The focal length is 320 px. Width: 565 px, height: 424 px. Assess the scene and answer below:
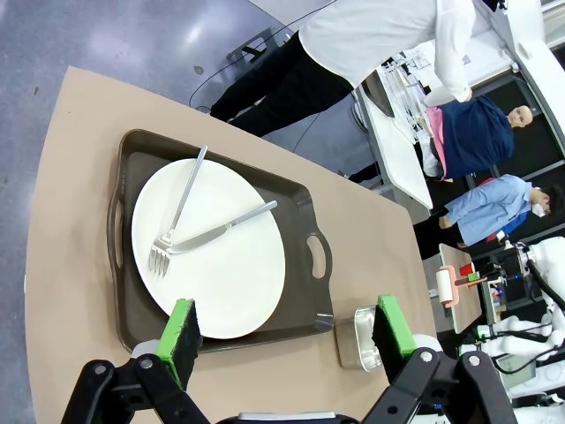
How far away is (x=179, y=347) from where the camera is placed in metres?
0.111

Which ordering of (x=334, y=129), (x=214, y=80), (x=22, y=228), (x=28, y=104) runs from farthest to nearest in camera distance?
(x=334, y=129), (x=214, y=80), (x=28, y=104), (x=22, y=228)

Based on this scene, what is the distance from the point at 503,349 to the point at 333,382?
1.726 m

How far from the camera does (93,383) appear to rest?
0.261ft

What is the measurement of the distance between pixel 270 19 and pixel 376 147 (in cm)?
244.2

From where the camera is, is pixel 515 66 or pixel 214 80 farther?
pixel 515 66

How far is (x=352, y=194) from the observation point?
0.857m

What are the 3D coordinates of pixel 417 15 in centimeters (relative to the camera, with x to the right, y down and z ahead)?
(45.1, -67.2, 85.5)

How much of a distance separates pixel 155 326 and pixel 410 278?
87.4cm

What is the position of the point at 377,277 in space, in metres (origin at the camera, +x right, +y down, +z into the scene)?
(0.250, 0.160, 0.807)

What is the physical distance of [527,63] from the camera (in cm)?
297.8

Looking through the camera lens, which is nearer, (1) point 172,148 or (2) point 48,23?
(1) point 172,148

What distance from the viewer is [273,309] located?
46.5 centimetres

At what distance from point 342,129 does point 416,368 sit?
11.031ft

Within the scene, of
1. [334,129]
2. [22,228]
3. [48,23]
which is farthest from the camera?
[334,129]

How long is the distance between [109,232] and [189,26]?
7.074 ft

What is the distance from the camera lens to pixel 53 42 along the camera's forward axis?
1122 mm

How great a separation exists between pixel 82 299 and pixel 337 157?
9.177 ft

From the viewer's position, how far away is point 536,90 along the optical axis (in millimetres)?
2996

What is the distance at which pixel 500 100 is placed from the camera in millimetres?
3394

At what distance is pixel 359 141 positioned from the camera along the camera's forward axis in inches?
138.17

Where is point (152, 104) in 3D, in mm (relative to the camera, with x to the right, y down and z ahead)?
(-202, -175, 451)
